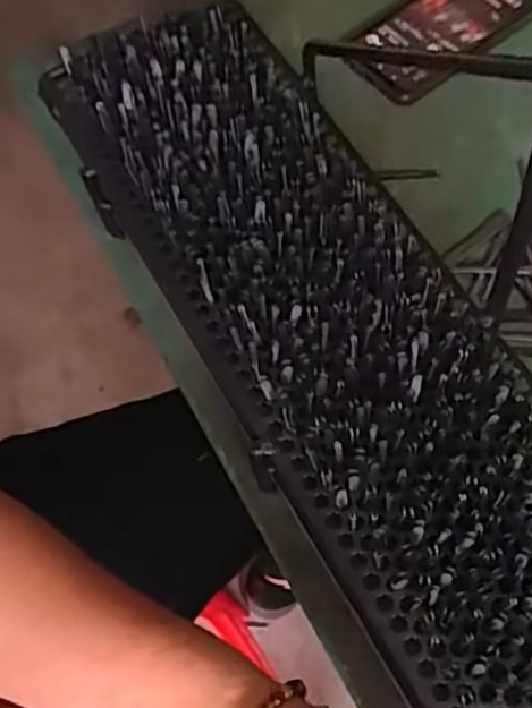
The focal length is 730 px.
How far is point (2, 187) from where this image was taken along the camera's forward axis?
143.1 centimetres

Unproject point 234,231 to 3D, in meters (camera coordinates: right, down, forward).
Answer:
(-0.014, -0.064, 0.421)

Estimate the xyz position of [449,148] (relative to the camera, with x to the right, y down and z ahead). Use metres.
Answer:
(0.138, -0.146, 0.544)

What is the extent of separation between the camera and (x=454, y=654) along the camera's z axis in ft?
0.996

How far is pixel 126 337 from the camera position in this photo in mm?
1251

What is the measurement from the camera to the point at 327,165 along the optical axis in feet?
1.432

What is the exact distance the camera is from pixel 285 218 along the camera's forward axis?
42.0 centimetres

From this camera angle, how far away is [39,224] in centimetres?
135.2

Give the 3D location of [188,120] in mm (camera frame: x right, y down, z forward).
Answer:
(-40, -133, 465)

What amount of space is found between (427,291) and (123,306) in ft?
3.022

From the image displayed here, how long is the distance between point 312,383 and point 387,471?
0.058 m

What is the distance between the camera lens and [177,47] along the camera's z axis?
1.651 ft

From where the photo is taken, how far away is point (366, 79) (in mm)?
583

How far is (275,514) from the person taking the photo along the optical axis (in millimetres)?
411

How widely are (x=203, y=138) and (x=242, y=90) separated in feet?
0.145
